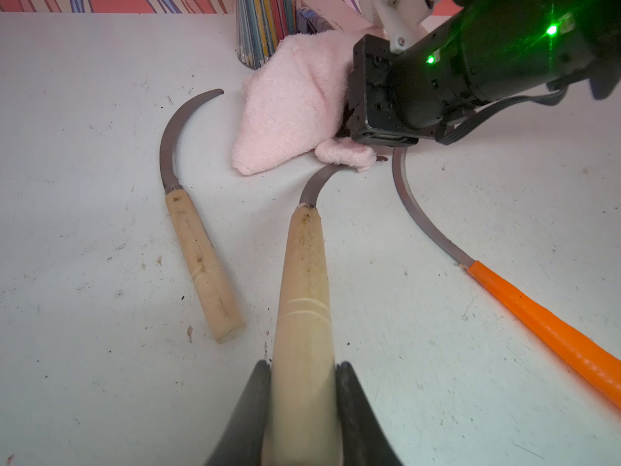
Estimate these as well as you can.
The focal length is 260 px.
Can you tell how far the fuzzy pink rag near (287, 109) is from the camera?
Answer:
Approximately 23.7 centimetres.
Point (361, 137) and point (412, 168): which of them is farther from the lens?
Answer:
Point (412, 168).
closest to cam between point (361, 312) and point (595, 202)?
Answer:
Point (361, 312).
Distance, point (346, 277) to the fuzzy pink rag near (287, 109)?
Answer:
Approximately 15.1 centimetres.
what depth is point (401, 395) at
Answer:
Approximately 18.7 centimetres.
